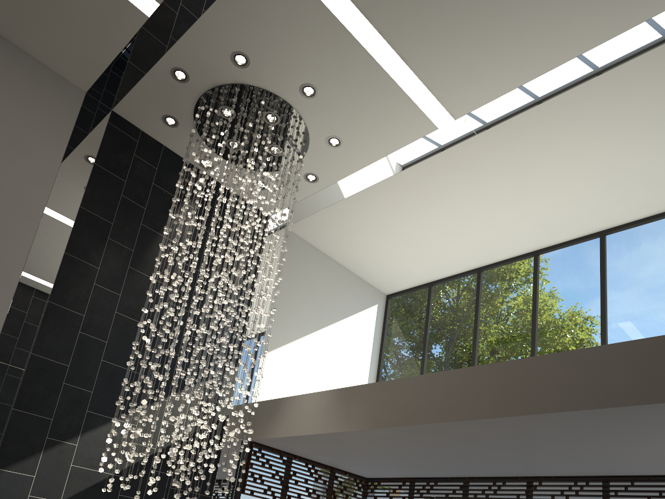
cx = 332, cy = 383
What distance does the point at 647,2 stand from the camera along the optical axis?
4376 millimetres

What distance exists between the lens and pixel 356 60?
5241 millimetres

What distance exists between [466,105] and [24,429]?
5293 millimetres

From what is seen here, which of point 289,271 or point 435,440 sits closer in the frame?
point 435,440

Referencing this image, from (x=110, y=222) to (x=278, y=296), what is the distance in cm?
241

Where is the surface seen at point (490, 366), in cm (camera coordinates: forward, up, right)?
(484, 16, 137)

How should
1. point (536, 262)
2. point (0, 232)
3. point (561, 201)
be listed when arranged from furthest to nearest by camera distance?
point (536, 262), point (561, 201), point (0, 232)

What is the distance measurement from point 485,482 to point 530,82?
4453mm

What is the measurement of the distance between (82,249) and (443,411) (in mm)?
4057

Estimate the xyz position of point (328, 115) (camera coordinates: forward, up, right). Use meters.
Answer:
(5.93, 2.84, -0.04)

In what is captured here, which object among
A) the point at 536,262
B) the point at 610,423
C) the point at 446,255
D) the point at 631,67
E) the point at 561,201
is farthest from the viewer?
the point at 446,255

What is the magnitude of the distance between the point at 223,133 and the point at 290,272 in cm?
240

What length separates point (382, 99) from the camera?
5619 mm

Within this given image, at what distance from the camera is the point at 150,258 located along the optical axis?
6.41 metres

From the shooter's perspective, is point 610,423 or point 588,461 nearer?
point 610,423

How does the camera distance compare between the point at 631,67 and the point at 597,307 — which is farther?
the point at 597,307

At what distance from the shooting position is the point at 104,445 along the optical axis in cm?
577

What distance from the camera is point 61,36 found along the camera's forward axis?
215 inches

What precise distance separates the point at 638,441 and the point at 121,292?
208 inches

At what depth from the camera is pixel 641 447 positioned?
4864 mm

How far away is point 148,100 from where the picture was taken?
6.08 m

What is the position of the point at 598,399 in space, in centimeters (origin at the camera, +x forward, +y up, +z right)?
(410, -11, 195)

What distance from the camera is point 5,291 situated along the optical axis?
528 cm
